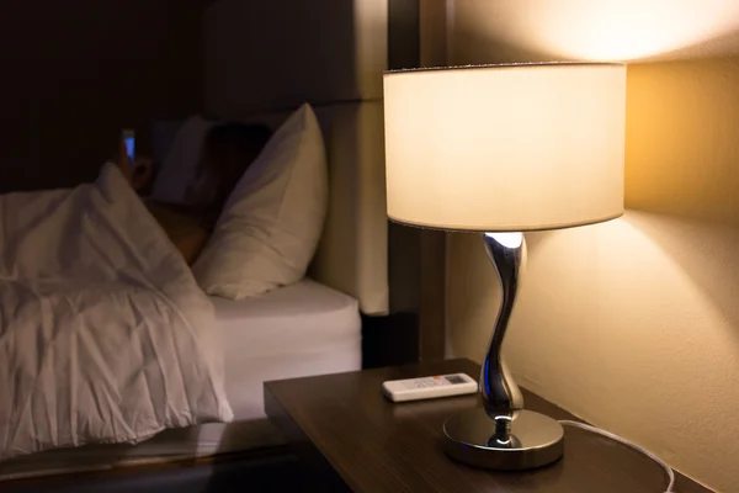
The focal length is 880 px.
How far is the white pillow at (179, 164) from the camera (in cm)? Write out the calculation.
Edges: (200, 116), (161, 201)
Actual size across the line of sight ≈ 31.7 cm
Size in pixels = √((200 − 161)² + (201 − 116)²) = 94 px
Depth = focal length × actual size ÷ size in pixels = 880 × 31.7 ÷ 94 = 296.8 cm
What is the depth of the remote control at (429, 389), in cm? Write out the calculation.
Edges: (384, 392), (477, 382)
Actual size across the line of sight ≈ 16.2 cm
Size in pixels = √((477 − 384)² + (392 − 382)²) = 94 px
Depth = focal length × actual size ÷ size in pixels = 880 × 16.2 ÷ 94 = 151.7 cm
